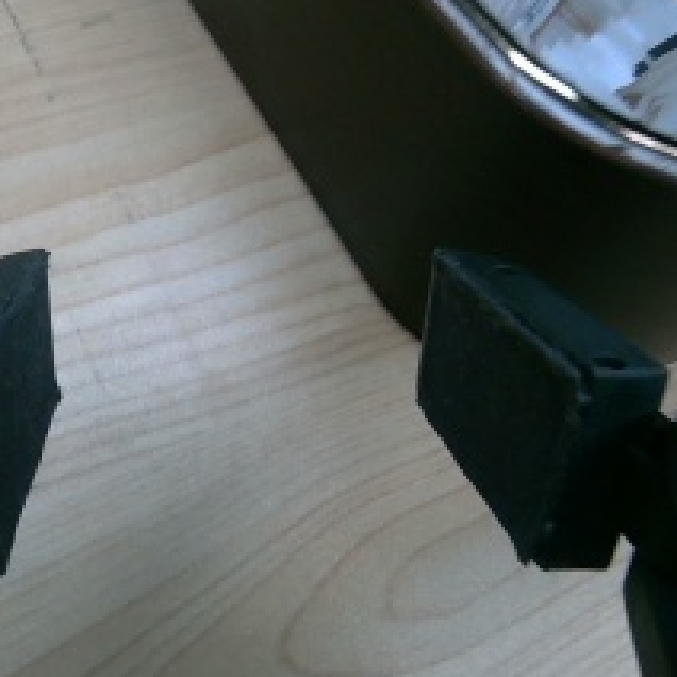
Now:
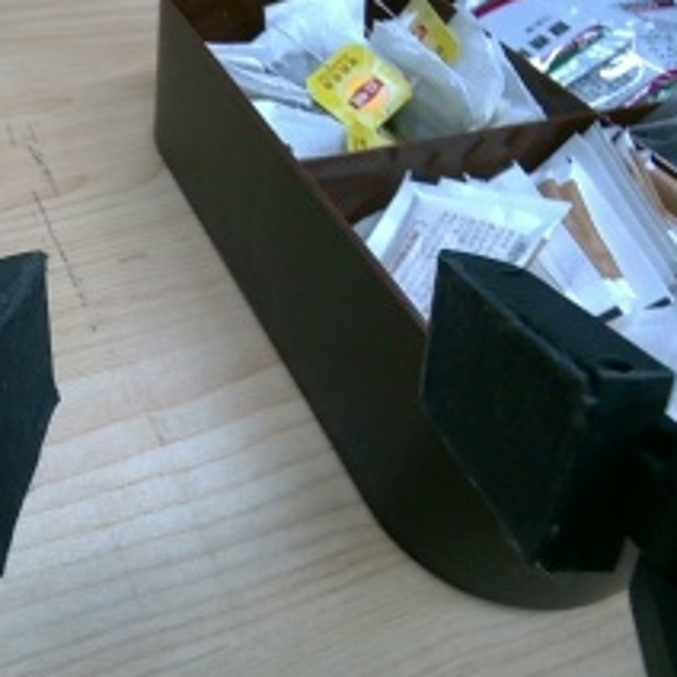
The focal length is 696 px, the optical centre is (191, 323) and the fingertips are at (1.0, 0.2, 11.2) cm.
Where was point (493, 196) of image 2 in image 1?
out of view
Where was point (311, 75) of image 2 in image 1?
out of view
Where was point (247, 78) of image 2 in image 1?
out of view
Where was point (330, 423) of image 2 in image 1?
[327, 198]
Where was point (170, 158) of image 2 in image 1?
out of view
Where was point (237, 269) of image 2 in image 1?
[221, 35]
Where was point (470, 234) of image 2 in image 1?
out of view
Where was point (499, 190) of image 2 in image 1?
out of view
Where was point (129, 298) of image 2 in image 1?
[91, 66]
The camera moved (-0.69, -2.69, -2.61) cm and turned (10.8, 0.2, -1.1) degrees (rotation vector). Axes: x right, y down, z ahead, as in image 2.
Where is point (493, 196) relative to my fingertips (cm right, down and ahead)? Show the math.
In image 1: out of view, so can't triangulate
Depth by eye ~ 19.9 cm
Right of the camera = (x - centre x) * depth / focal length = (493 - 191) * 19.9 / 696 = 8.6 cm
Down from the camera = (y - centre y) * depth / focal length = (196 - 323) * 19.9 / 696 = -3.6 cm
From the fingertips = (right, down, depth) - fingertips = (8.6, -3.6, 19.9) - (1.0, 0.2, 11.2) = (7.6, -3.8, 8.7) cm
Between the fingers? no
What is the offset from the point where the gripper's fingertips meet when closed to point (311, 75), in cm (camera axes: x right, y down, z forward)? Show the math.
In image 1: out of view, so can't triangulate
Depth by eye ~ 25.1 cm
Right of the camera = (x - centre x) * depth / focal length = (311 - 191) * 25.1 / 696 = 4.3 cm
Down from the camera = (y - centre y) * depth / focal length = (75 - 323) * 25.1 / 696 = -8.9 cm
From the fingertips = (right, down, depth) - fingertips = (4.3, -8.9, 25.1) - (1.0, 0.2, 11.2) = (3.3, -9.1, 13.9) cm
Between the fingers? no
